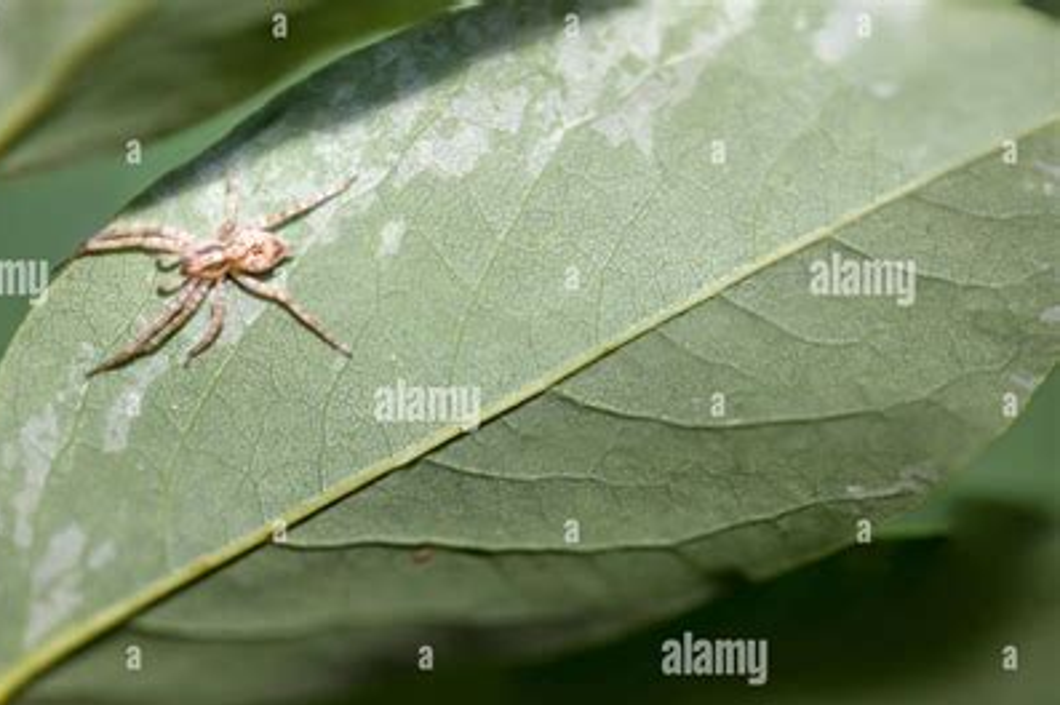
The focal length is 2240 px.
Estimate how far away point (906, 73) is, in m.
0.140
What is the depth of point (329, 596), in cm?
14.5
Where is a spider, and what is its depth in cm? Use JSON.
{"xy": [212, 273], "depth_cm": 14.4}
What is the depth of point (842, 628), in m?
0.150
